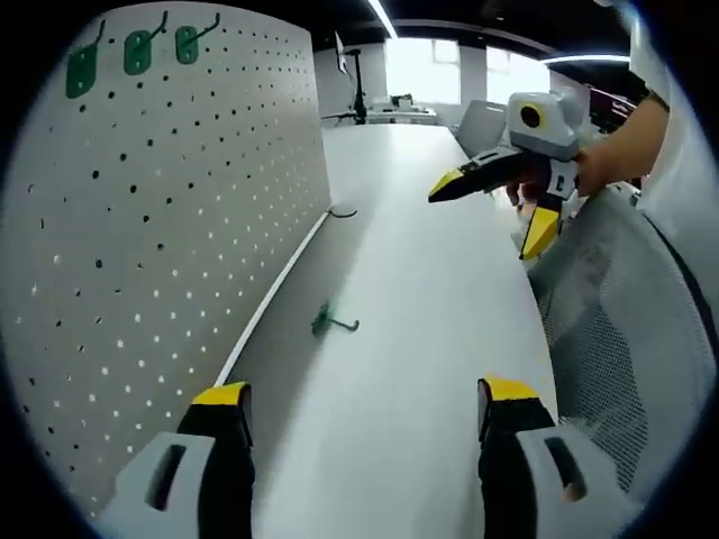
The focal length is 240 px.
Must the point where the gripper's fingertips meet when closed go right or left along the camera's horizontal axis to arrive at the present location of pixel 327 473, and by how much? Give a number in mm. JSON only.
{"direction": "left", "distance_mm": 26}

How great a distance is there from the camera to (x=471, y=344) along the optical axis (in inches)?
9.00

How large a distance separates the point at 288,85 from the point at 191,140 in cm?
18.7

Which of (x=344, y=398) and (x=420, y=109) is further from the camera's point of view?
(x=420, y=109)

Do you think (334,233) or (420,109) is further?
(420,109)

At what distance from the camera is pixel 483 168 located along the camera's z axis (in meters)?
0.209

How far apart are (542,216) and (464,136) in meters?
1.190

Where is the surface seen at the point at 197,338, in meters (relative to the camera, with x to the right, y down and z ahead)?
(-0.153, 0.060, 0.177)

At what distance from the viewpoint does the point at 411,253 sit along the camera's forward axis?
1.150 ft

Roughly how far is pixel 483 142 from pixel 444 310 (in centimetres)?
97.8

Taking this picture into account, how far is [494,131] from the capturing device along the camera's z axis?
0.771 meters

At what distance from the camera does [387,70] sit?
3602mm

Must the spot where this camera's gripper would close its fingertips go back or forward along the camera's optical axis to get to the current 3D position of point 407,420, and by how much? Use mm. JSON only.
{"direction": "forward", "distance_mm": 54}

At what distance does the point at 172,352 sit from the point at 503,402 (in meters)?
0.230

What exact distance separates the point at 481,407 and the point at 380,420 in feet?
0.403

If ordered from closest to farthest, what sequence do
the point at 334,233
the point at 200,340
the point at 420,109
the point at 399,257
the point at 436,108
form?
the point at 200,340
the point at 399,257
the point at 334,233
the point at 420,109
the point at 436,108

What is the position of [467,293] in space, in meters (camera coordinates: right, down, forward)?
(0.135, 0.025, 0.281)

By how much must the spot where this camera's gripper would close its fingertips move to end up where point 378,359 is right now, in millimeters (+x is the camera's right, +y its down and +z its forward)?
(18, 35, 103)

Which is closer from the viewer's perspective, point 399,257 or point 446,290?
point 446,290

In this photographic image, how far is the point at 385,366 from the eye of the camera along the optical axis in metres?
0.221

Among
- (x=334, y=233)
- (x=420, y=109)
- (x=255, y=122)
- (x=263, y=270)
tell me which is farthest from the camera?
(x=420, y=109)

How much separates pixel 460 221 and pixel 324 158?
28.1 centimetres

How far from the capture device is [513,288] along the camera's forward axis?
280mm

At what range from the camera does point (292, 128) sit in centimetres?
28.4

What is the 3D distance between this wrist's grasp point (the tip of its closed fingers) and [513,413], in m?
0.085

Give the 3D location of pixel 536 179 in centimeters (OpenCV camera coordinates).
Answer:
(20.8, -11.4, 21.0)

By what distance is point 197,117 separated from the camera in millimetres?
133
